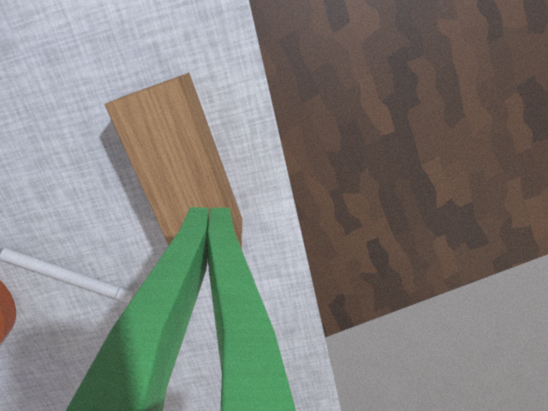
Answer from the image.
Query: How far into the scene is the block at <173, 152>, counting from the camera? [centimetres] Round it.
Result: 22
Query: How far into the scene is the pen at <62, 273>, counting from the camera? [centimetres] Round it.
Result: 29
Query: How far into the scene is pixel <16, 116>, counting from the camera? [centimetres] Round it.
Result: 25
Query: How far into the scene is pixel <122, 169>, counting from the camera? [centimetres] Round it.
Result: 27
